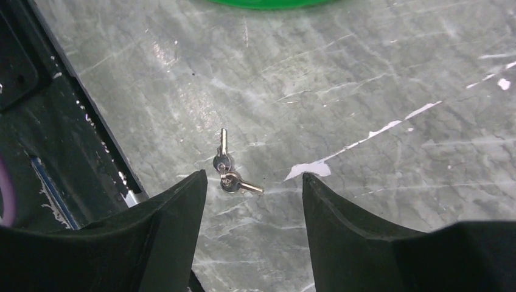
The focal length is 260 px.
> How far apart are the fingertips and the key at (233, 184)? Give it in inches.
Something like 2.0 inches.
